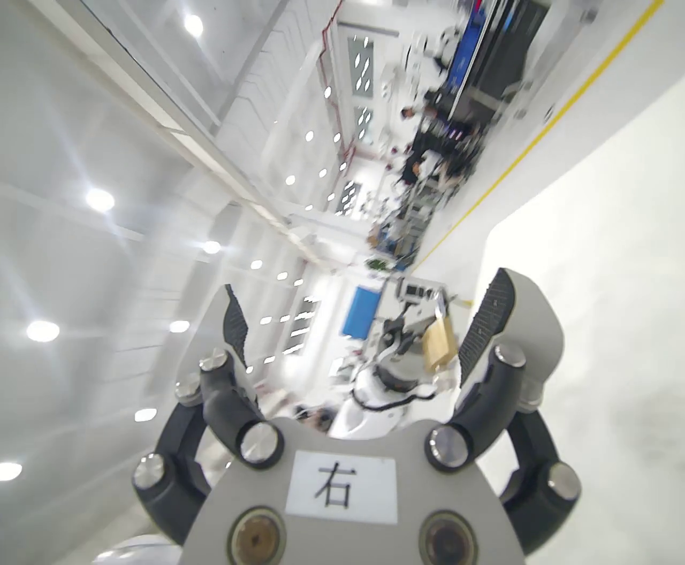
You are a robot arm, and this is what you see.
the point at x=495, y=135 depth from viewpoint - 139.0in
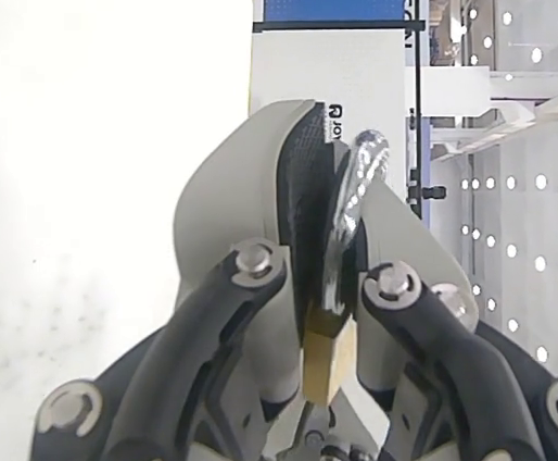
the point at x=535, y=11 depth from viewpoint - 229.6in
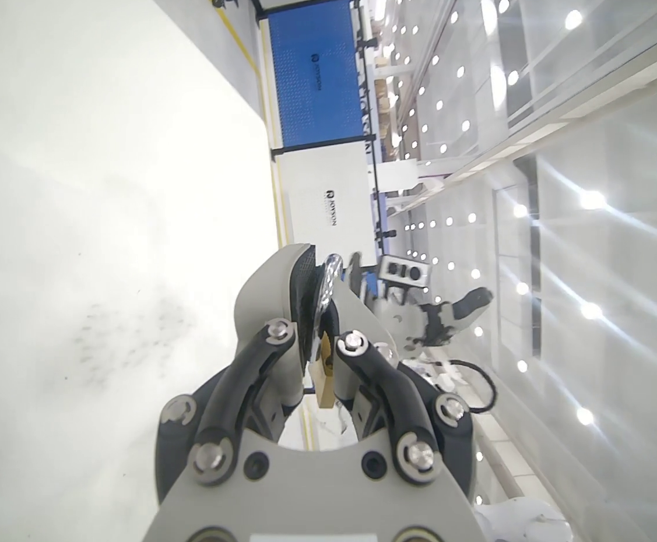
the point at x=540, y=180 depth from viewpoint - 176.7in
